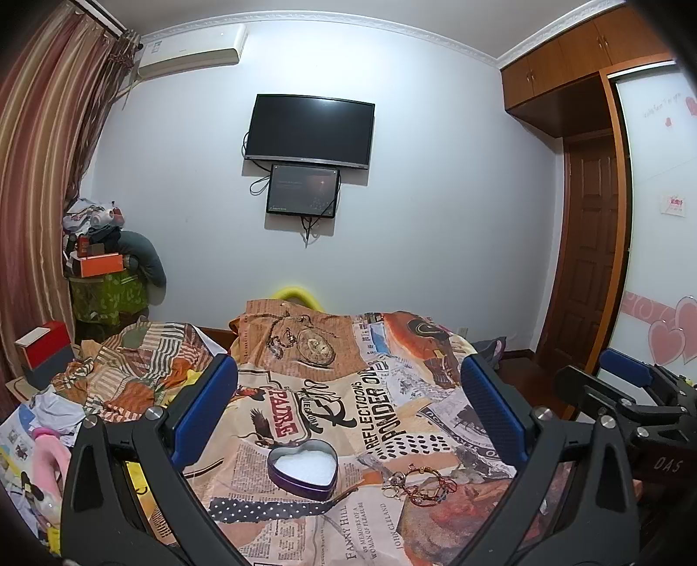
[INFO] nearer item, the point at (204, 357) vs the point at (144, 288): point at (204, 357)
[INFO] nearer item, the point at (343, 325) vs the point at (352, 252): point at (343, 325)
[INFO] nearer item, the point at (272, 362) vs the point at (523, 244): point at (272, 362)
[INFO] the point at (179, 176) z-depth (m): 1.4
[INFO] direct distance the point at (523, 244)–the point at (204, 357) (m): 2.2
[INFO] range the point at (343, 325) to the point at (179, 176) (m): 1.4
